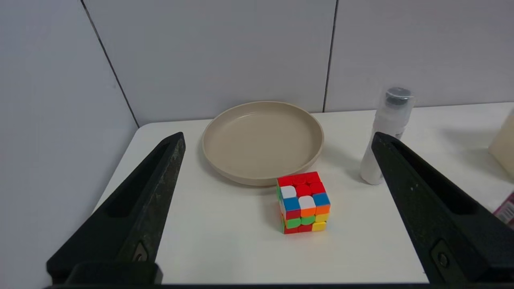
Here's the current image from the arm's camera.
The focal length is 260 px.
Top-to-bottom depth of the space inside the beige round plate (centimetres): 2.7 centimeters
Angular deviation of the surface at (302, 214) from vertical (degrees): 1°
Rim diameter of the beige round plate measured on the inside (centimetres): 20.2 centimeters
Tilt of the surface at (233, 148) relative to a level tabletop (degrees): 2°
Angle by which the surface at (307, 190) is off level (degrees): 1°
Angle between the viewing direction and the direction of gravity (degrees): 49°
